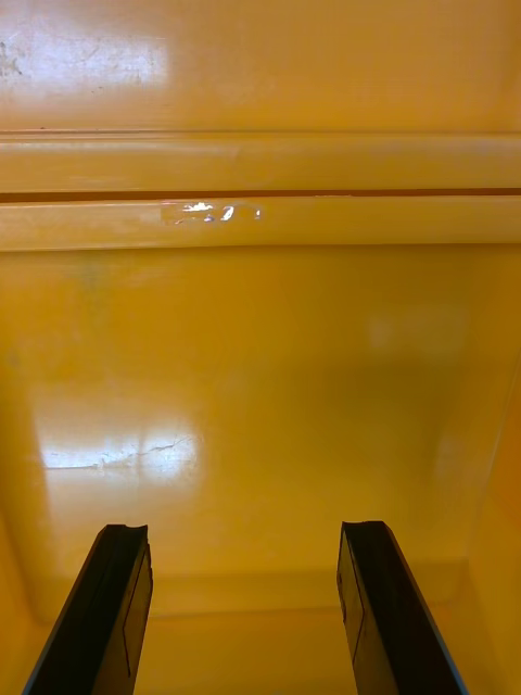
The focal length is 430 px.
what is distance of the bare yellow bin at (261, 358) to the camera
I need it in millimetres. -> Approx. 224 mm.
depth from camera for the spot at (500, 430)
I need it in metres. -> Approx. 0.247 m.
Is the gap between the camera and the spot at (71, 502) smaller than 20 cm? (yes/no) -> No.
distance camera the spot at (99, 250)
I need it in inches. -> Approx. 5.5 in.
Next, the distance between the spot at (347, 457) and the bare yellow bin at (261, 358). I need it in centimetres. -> Approx. 8.3 cm.
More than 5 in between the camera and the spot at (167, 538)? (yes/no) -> Yes.
